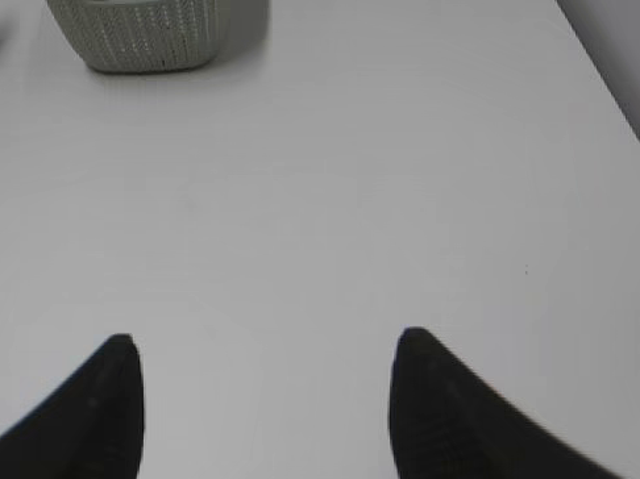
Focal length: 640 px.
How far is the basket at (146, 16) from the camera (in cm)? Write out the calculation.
Physical span ≈ 13.4 cm
Opposite edges: (53, 14), (228, 14)
Span in pixels = 228 - 53 = 175 px
Depth = focal length · physical span / span in pixels = 640 · 13.4 / 175 = 49.0 cm
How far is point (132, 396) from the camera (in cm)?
11.1
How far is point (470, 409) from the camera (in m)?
0.089
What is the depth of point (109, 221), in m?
0.445
